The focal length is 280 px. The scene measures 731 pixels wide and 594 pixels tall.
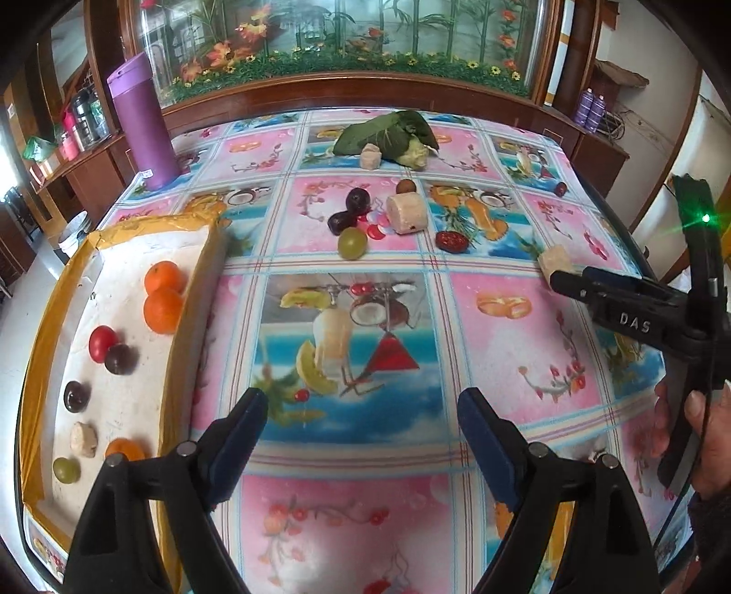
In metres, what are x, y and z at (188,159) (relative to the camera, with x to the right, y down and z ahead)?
(-0.285, -0.258, 0.348)

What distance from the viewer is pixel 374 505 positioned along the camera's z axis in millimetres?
131

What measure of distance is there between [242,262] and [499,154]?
1.298 ft

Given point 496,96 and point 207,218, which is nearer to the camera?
point 207,218

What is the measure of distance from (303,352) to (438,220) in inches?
7.05

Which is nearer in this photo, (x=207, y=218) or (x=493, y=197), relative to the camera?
(x=207, y=218)

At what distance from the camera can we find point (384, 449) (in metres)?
0.15

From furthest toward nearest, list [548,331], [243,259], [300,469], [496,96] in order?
[496,96] > [243,259] > [548,331] > [300,469]

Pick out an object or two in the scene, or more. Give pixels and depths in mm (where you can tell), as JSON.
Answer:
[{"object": "tray", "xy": [44, 329]}, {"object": "desk", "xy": [503, 366], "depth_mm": 177}]

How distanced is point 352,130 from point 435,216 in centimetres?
16.5

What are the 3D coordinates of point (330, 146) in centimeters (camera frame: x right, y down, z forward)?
(-4.3, -23.7, 34.2)

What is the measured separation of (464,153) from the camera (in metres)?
0.34

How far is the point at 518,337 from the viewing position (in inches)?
7.42

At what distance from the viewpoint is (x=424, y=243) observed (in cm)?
23.5

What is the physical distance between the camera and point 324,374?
17.4 centimetres

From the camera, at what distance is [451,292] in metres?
0.21

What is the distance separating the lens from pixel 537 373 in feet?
0.57

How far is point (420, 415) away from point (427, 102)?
1216mm
